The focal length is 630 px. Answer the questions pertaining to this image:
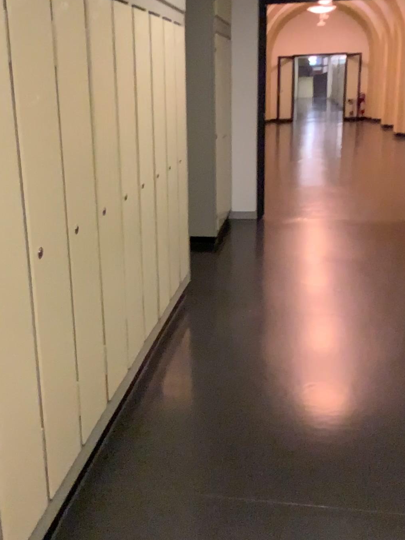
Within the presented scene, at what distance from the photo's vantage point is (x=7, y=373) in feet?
5.40

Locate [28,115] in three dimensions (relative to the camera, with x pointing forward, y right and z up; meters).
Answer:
(1.71, -0.48, 0.43)

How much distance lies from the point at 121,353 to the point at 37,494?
37.0 inches

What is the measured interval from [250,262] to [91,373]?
278 centimetres

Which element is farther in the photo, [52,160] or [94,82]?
[94,82]

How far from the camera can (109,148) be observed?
2.41 m

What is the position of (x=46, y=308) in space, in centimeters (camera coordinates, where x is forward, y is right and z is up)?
(186, -46, -11)

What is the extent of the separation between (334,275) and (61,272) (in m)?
3.04

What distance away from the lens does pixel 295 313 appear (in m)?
4.00

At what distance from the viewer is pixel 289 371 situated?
10.7 ft

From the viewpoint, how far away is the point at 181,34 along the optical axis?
12.0ft

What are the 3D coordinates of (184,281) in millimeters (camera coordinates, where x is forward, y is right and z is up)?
(4189, -119, -72)

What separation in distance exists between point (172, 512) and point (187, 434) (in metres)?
0.51

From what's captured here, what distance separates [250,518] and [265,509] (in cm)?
7

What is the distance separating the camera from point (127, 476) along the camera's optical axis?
2418 mm

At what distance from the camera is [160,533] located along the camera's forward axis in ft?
6.92

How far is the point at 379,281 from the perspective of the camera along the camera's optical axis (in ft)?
14.9

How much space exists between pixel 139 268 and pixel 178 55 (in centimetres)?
137

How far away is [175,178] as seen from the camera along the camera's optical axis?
3.72 metres
